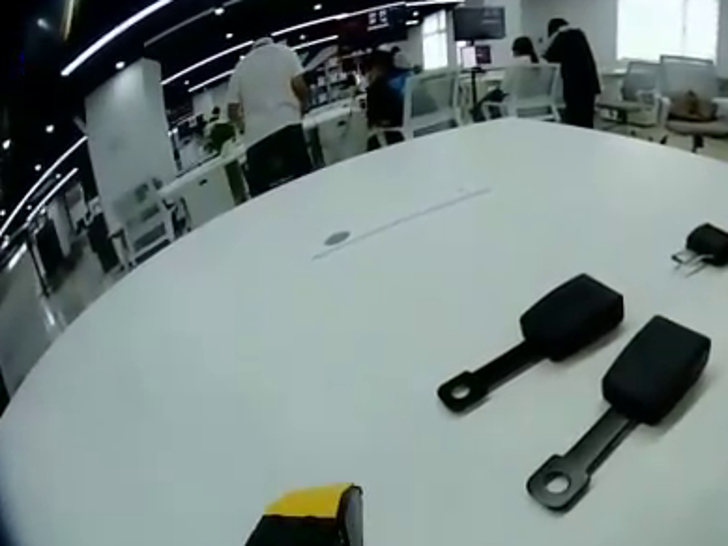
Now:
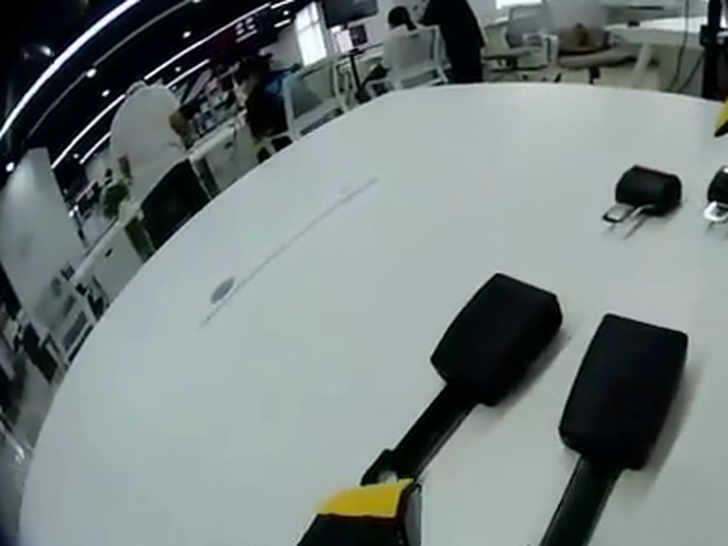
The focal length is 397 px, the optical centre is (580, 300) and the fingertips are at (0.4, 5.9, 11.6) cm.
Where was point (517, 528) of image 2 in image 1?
[548, 442]
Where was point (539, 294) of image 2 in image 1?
[611, 294]
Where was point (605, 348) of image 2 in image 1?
[649, 337]
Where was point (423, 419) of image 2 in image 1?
[501, 359]
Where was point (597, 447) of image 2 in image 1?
[625, 403]
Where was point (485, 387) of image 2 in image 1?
[554, 348]
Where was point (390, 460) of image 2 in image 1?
[468, 379]
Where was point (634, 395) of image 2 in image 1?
[662, 368]
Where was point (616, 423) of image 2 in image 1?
[643, 390]
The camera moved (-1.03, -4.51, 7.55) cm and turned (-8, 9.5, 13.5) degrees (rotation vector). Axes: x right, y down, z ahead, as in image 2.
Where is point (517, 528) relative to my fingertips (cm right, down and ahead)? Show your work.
Match in image 1: (548, 442)
Lens distortion: too large to triangulate
Estimated depth ~ 16.4 cm
Right of the camera ~ -3.0 cm
Down from the camera ~ 10.8 cm
From the fingertips = (right, down, depth) - fingertips = (-3.0, 10.8, 16.4) - (0.4, 5.9, 11.6) = (-3.4, 4.9, 4.8) cm
Between the fingers? no
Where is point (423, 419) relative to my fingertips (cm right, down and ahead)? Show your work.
Match in image 1: (501, 359)
Lens distortion: too large to triangulate
Estimated depth ~ 20.1 cm
Right of the camera ~ -8.7 cm
Down from the camera ~ 6.6 cm
From the fingertips = (right, down, depth) - fingertips = (-8.7, 6.6, 20.1) - (0.4, 5.9, 11.6) = (-9.1, 0.7, 8.5) cm
Between the fingers? no
